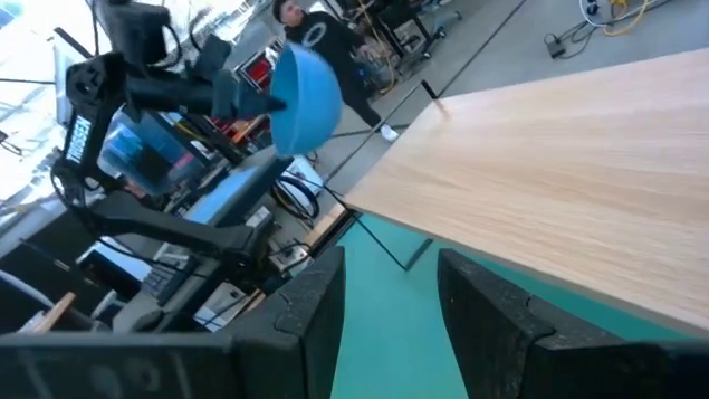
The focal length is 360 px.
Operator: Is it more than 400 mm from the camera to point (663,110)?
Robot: No.
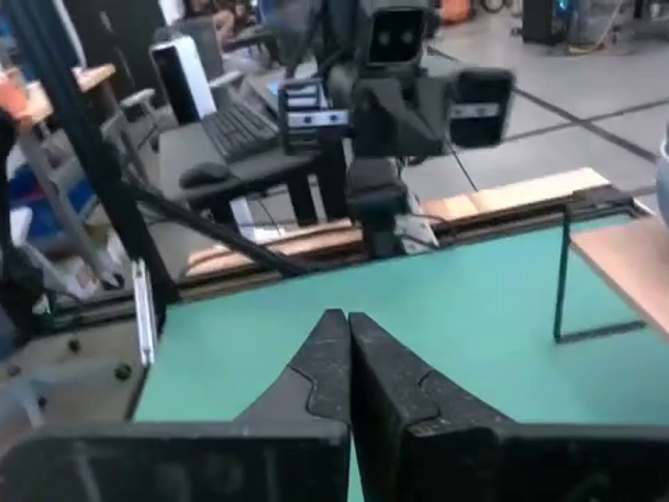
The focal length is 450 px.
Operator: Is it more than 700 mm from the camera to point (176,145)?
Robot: Yes.
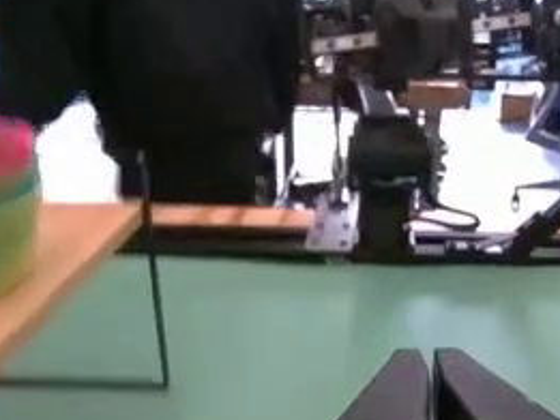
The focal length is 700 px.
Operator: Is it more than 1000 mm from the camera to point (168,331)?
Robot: No.
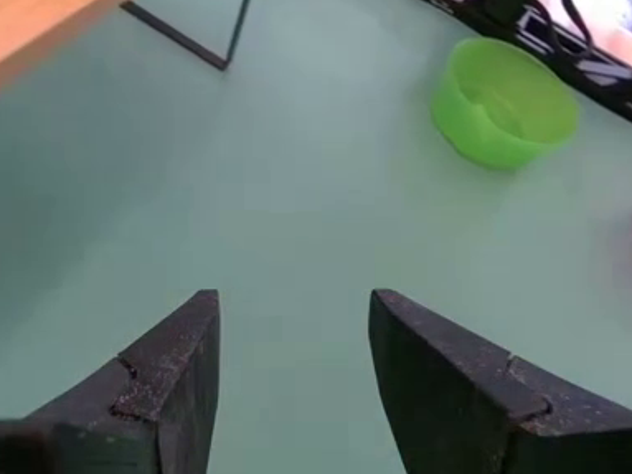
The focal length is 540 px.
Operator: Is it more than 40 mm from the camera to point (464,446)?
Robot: Yes.
